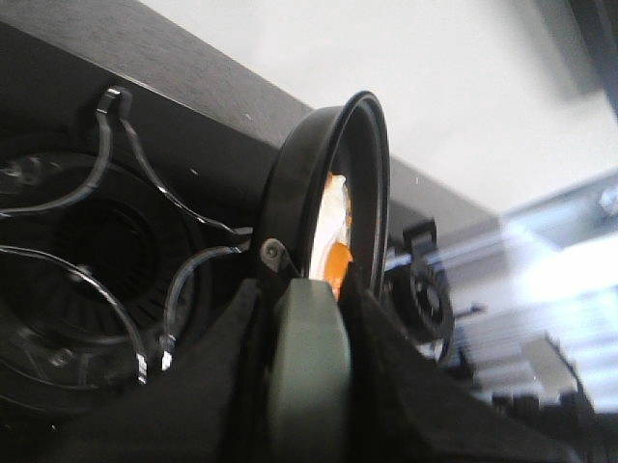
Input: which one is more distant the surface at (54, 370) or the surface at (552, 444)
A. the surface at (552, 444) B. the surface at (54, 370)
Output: B
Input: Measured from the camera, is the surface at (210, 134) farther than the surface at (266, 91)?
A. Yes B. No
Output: B
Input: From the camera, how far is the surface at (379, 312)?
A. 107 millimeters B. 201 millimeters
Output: A
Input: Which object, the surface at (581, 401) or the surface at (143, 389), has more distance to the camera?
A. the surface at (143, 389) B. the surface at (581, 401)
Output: B
